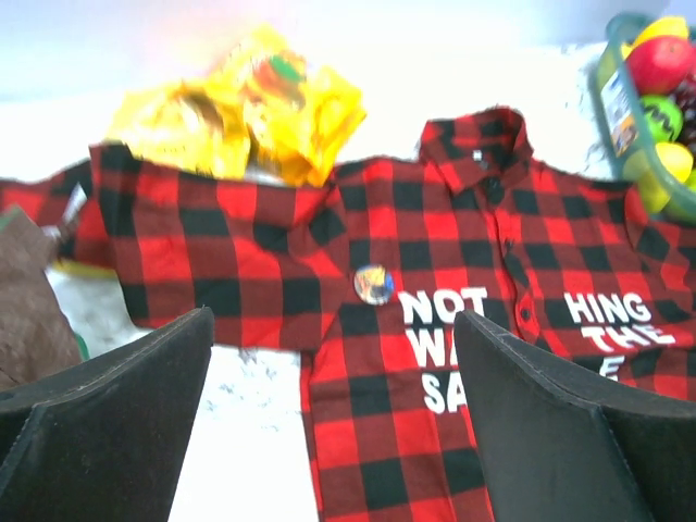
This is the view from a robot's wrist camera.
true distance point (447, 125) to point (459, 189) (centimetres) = 10.1
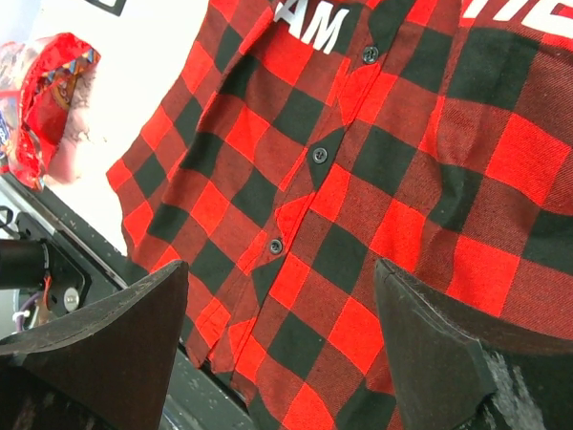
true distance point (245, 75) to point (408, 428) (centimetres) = 30.6
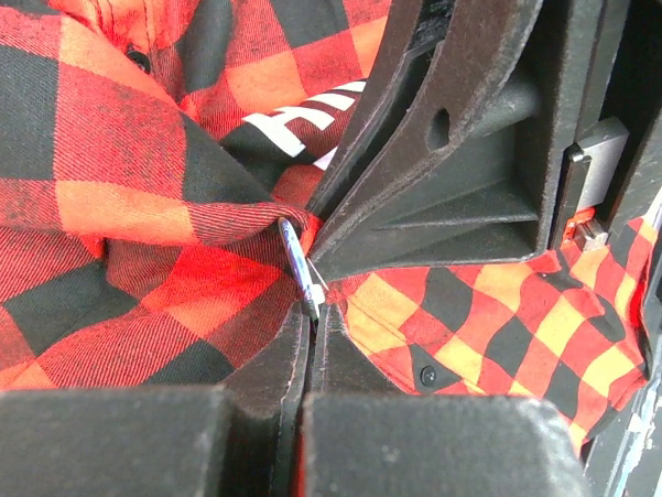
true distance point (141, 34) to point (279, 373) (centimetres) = 17.2
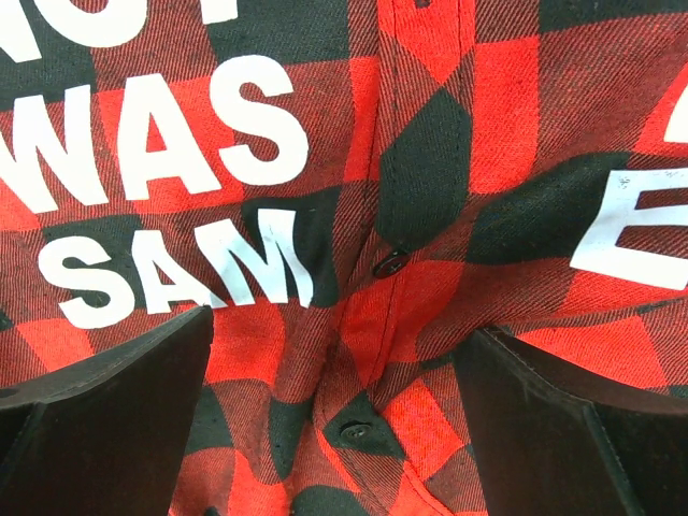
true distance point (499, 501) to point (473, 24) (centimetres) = 11.5
